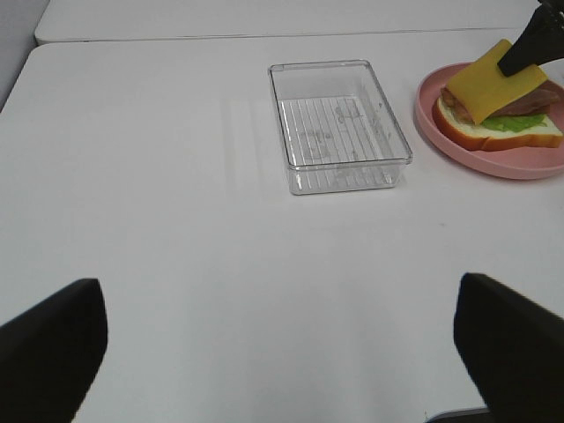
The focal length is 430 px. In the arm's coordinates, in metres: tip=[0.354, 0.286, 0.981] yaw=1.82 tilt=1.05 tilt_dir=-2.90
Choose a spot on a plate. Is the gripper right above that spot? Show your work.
Plate: at (493, 163)
Spot straight below the gripper: below the image
Offset right in the image: about 0.246 m
Offset up in the image: about 0.281 m
Image right, in the arm's axes = (cos(yaw), sin(yaw)) = (cos(1.82), sin(1.82)) = (-0.247, 0.969)
Image up, in the arm's axes = (-sin(yaw), cos(yaw)) = (-0.969, -0.247)
Move = offset right * image right + offset up * image up = 0.246 * (-0.247, 0.969) + 0.281 * (-0.969, -0.247) = (-0.333, 0.169) m
New position = tip + move = (0.354, 0.286) + (-0.333, 0.169) = (0.021, 0.455) m
Distance to move = sqrt((-0.333)^2 + 0.169^2) = 0.373 m
Lined up (within 0.02 m)? 0.373 >= 0.02, so no
